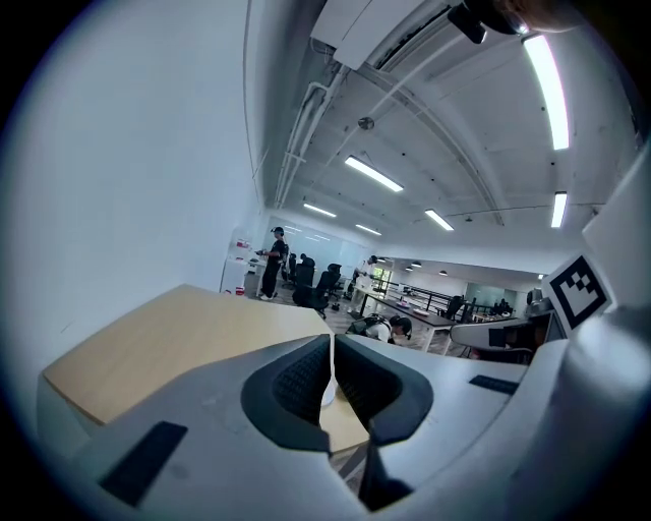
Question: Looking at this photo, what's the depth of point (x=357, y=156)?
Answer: It's roughly 2889 millimetres from the lens.

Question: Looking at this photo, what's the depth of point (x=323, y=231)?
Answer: It's roughly 4942 millimetres from the lens.

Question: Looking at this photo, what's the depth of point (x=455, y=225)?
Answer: It's roughly 3980 millimetres from the lens.

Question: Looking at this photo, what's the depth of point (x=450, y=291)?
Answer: It's roughly 4535 millimetres from the lens.

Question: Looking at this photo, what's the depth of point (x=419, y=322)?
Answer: It's roughly 1667 millimetres from the lens.

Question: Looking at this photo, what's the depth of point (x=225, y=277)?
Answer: It's roughly 1832 millimetres from the lens.

